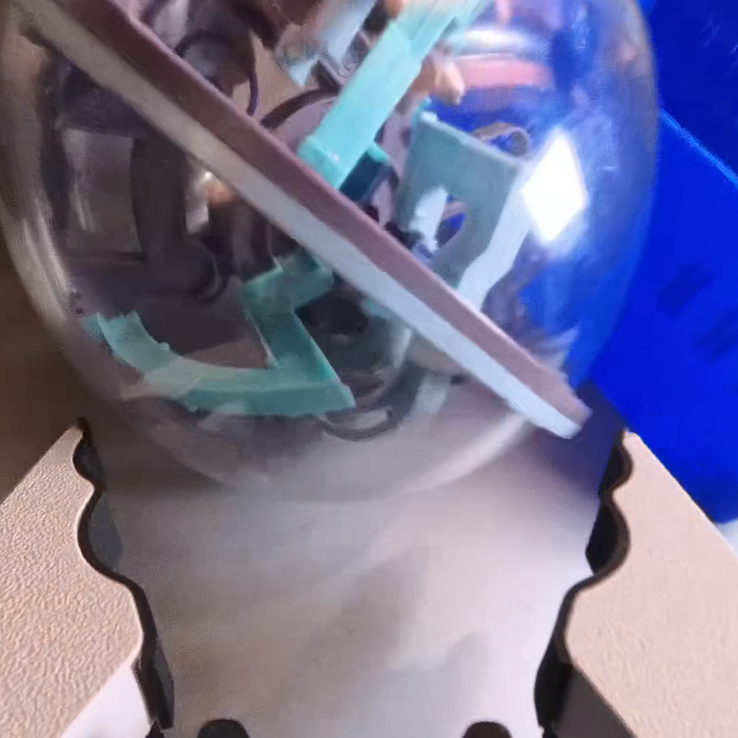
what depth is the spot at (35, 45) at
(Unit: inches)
About 3.8 inches.
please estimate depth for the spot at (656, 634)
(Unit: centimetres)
About 6.7 centimetres.
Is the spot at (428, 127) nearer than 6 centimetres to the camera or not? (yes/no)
No.
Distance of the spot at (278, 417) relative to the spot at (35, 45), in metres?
About 0.075 metres.
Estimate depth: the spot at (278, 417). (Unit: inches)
About 4.1 inches.
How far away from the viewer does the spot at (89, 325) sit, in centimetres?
About 10.1 centimetres.
